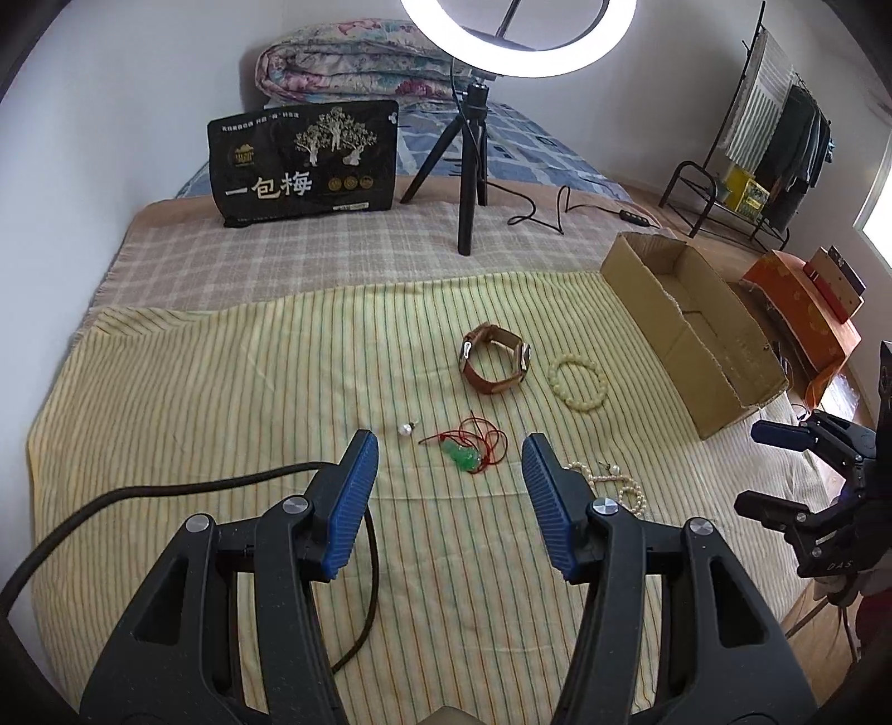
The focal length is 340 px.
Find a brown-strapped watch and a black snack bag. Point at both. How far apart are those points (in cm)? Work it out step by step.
Brown-strapped watch: pixel (488, 333), depth ≈ 29.2 cm
Black snack bag: pixel (301, 159), depth ≈ 33.5 cm
Difference in the image plane ≈ 29.7 cm
Depth difference = 33.5 - 29.2 = 4.3 cm
Distance = √(difference in the image plane² + depth difference²) = √(29.7² + 4.3²) = 30.0 cm
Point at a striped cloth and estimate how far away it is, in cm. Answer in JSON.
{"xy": [159, 396], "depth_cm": 20.5}
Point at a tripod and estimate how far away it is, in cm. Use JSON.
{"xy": [475, 96], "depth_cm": 30.2}
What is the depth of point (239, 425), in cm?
21.2
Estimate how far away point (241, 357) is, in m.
0.246
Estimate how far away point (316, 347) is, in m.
0.267
